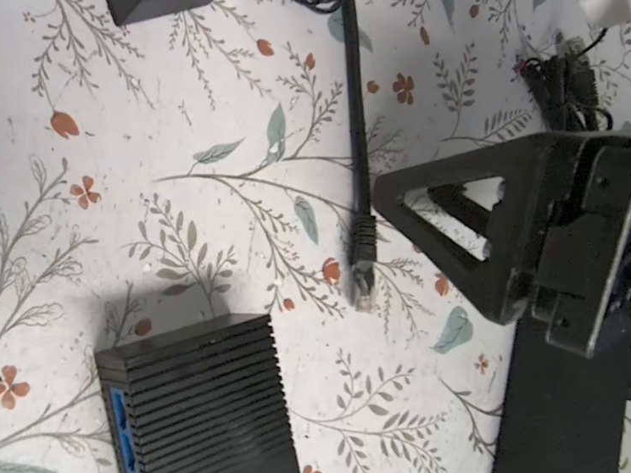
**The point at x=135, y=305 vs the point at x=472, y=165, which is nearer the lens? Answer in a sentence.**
The point at x=135, y=305 and the point at x=472, y=165 differ in depth, and the closer of them is the point at x=135, y=305.

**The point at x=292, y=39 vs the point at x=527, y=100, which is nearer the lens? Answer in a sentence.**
The point at x=292, y=39 and the point at x=527, y=100 differ in depth, and the closer of them is the point at x=292, y=39.

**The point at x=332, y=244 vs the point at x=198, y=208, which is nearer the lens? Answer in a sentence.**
The point at x=332, y=244 and the point at x=198, y=208 differ in depth, and the closer of them is the point at x=198, y=208.

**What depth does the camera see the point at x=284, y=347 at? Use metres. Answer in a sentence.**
The z-distance from the camera to the point at x=284, y=347 is 0.269 m.

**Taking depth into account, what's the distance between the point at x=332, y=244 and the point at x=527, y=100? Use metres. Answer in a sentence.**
The point at x=332, y=244 and the point at x=527, y=100 are 0.188 m apart.

